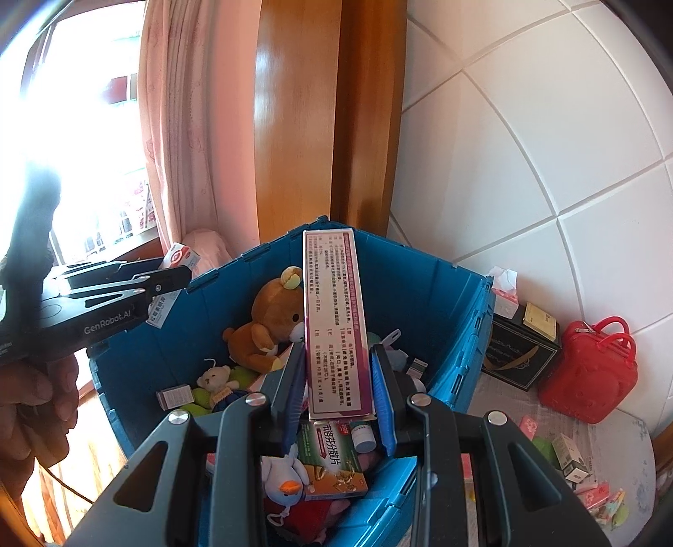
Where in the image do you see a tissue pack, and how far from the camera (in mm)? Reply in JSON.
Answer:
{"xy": [505, 295], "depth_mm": 500}

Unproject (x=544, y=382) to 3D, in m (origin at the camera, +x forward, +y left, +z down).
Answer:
(0.479, -0.551, 0.259)

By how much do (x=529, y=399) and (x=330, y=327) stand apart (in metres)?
0.727

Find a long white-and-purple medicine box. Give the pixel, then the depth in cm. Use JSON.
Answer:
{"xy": [337, 320], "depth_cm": 11.9}

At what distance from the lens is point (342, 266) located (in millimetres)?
131

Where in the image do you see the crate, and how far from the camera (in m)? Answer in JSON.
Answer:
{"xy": [421, 274], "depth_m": 0.513}

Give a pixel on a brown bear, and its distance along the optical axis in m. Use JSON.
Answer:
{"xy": [269, 320], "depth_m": 0.409}

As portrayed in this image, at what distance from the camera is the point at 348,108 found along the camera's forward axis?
1.694 ft

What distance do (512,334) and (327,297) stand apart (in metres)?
0.582

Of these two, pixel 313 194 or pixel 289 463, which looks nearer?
pixel 289 463

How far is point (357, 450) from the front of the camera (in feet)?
1.083

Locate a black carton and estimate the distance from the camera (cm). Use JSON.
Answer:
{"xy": [517, 358], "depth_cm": 50.6}

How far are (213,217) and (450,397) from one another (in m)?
1.432

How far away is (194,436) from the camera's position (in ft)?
0.202

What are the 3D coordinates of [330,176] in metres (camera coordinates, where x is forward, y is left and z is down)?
(0.591, 0.015, -0.263)

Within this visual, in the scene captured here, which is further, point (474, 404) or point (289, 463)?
point (474, 404)

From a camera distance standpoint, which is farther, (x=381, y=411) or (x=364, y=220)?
(x=364, y=220)

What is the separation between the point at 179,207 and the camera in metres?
1.089

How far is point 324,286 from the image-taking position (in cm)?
12.6

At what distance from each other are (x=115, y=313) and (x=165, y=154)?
3.466 ft

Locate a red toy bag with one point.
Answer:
(589, 370)

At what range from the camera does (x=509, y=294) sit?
0.499 metres

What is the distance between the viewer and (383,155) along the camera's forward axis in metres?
0.537
